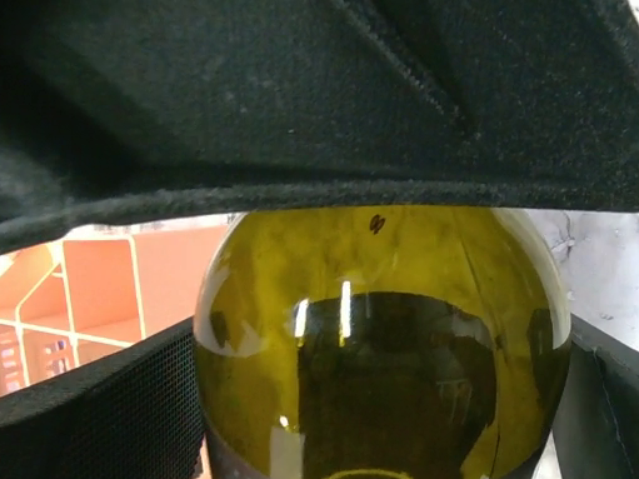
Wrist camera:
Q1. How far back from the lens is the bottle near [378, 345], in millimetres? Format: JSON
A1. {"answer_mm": 82}

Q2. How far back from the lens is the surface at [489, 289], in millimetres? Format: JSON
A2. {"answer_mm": 83}

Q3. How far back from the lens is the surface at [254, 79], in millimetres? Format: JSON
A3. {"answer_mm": 63}

